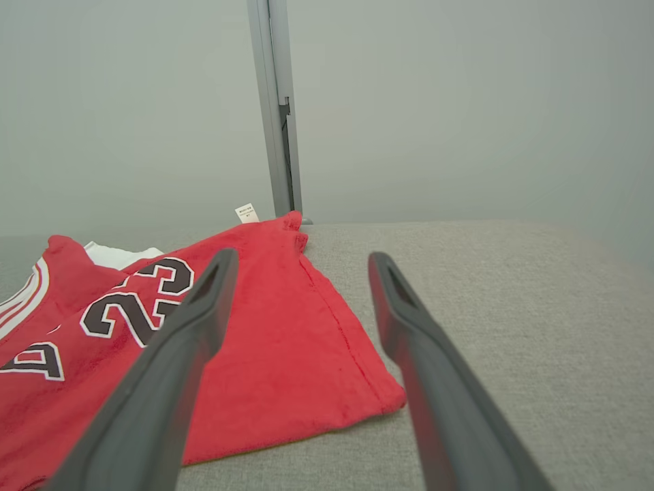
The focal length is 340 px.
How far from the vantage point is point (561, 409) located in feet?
0.669

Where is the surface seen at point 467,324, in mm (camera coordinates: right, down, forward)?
(111, 62, 269)

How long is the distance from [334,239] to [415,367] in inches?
13.13

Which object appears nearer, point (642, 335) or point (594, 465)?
point (594, 465)

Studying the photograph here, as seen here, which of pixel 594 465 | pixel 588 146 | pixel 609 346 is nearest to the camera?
pixel 594 465

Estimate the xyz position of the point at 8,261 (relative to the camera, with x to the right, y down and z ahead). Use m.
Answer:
(-0.413, 0.021, 0.394)

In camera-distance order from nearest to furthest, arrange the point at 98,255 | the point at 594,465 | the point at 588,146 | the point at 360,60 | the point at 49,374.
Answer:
the point at 594,465 < the point at 49,374 < the point at 98,255 < the point at 360,60 < the point at 588,146

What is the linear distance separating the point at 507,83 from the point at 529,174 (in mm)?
187

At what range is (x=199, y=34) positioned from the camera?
0.580 meters

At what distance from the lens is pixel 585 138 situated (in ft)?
2.088

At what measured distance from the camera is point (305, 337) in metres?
0.251

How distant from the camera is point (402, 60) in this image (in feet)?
1.936

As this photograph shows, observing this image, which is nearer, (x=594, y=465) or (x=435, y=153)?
(x=594, y=465)

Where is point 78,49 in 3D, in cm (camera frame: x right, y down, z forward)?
(-48.5, -38.3, 59.6)

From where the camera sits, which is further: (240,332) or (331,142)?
(331,142)

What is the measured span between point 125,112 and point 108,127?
0.184 ft

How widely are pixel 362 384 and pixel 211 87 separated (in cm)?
62.2

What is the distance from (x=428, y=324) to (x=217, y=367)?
19.3 cm

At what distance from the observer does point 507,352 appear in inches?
9.59

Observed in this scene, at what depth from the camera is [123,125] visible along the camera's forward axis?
2.185ft

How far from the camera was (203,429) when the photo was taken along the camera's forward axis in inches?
7.58

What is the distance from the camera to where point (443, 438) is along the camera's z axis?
2.35 inches

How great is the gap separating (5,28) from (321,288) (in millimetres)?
831
